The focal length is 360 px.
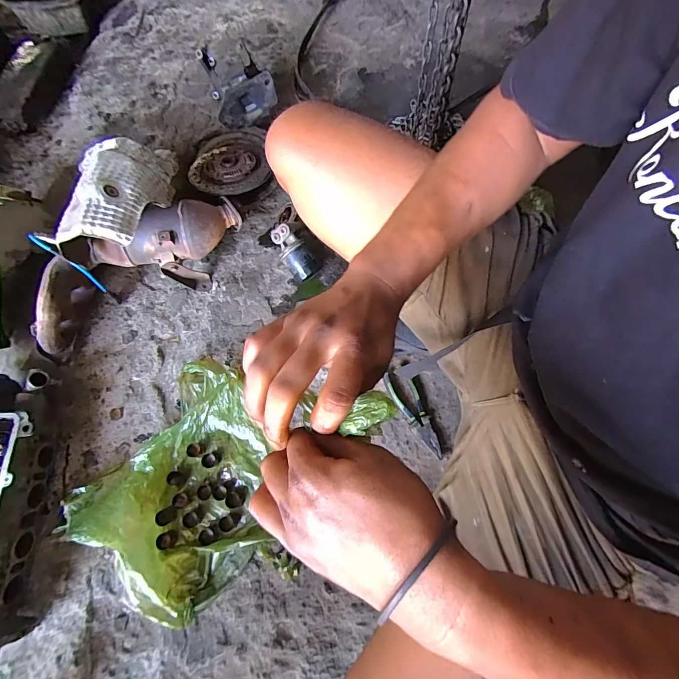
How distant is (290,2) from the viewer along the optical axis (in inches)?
42.52

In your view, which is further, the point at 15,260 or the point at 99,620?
the point at 15,260

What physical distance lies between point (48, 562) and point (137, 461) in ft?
0.757

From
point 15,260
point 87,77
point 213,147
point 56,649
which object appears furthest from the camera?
point 87,77

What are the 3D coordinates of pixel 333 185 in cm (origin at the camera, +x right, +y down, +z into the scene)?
(-0.7, -17.9, 41.6)

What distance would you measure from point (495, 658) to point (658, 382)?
0.205 meters

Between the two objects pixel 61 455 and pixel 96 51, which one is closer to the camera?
pixel 61 455

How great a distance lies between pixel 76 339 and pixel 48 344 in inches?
2.51

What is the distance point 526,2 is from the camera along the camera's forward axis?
3.419ft

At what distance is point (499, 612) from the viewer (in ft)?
0.551

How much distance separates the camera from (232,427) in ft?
2.334

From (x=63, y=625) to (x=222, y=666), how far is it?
28.7 cm

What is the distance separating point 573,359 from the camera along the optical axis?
0.307 meters

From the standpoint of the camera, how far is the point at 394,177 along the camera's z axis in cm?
40.1

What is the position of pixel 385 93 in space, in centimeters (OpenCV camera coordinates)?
(12.2, -65.6, 95.7)

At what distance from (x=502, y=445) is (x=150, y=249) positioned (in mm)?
704

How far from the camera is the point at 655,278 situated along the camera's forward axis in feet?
0.752

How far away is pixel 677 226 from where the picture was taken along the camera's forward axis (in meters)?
0.208

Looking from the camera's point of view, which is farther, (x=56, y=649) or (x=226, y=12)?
(x=226, y=12)

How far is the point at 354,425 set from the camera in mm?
221

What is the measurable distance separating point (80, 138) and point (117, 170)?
1.495 feet

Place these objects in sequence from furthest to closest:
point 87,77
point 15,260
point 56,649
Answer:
1. point 87,77
2. point 15,260
3. point 56,649

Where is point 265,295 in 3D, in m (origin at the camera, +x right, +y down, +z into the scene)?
(-0.166, -0.098, 0.803)
